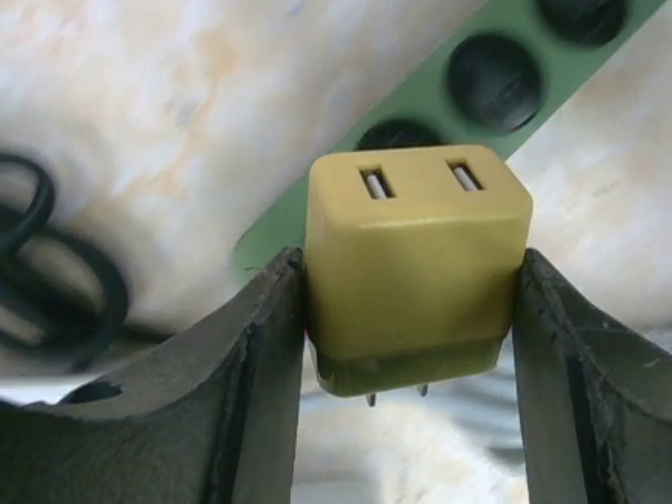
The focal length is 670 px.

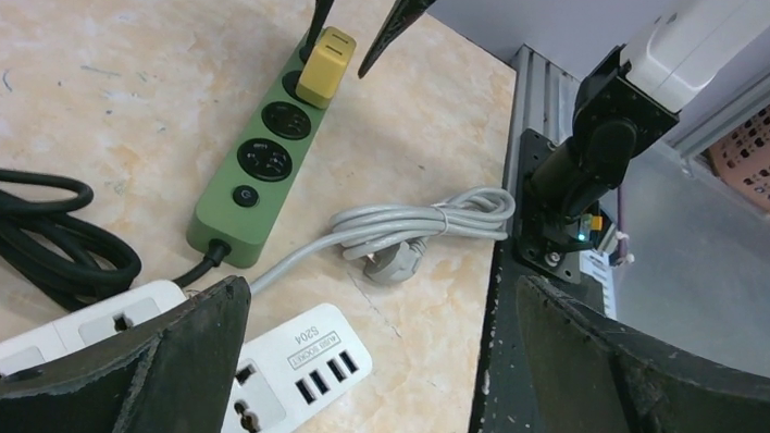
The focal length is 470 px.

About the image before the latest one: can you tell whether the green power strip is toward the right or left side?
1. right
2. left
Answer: 1. right
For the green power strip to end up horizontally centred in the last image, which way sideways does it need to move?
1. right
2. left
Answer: 1. right
